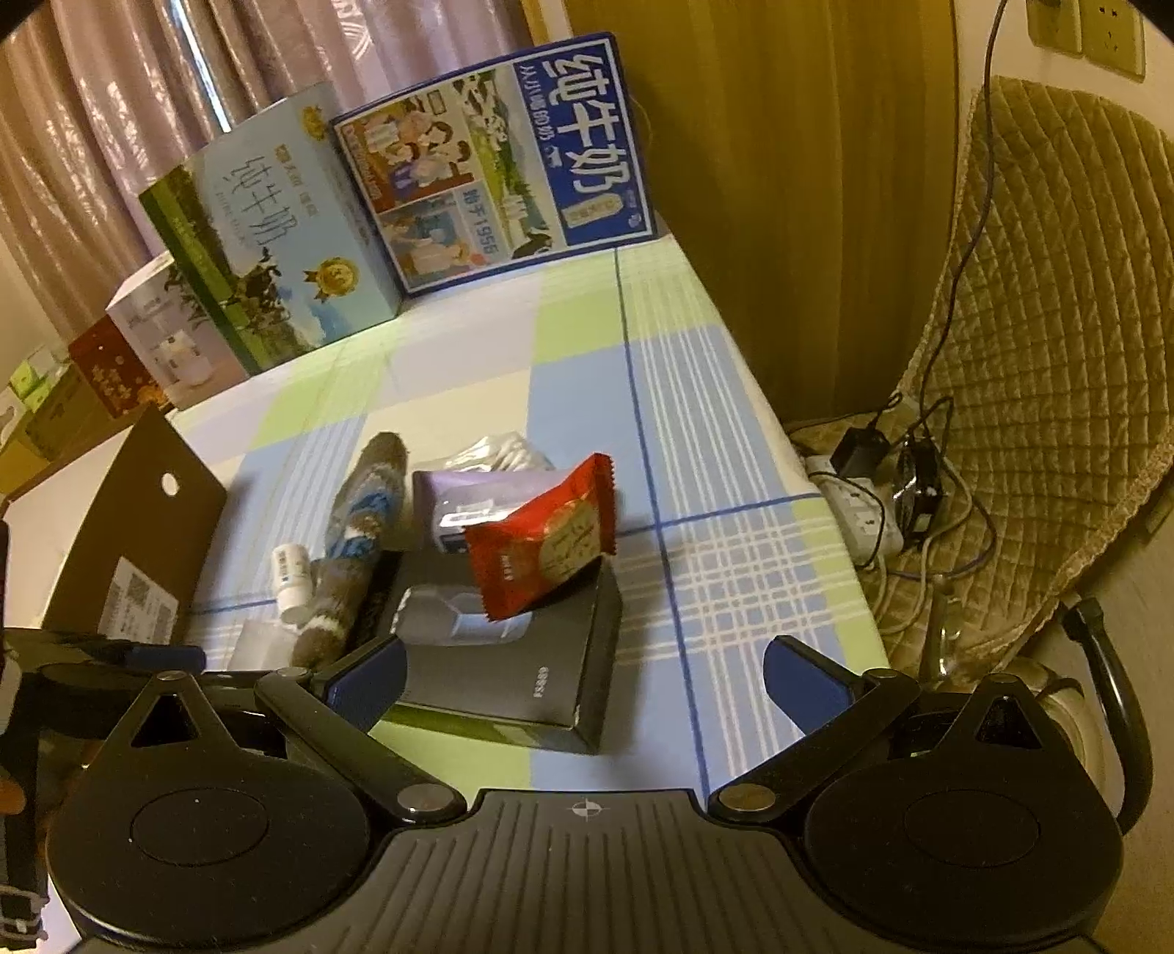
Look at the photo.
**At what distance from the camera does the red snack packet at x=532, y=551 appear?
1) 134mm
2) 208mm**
2) 208mm

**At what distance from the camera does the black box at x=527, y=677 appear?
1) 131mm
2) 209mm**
2) 209mm

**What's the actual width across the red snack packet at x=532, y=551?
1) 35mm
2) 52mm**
1) 35mm

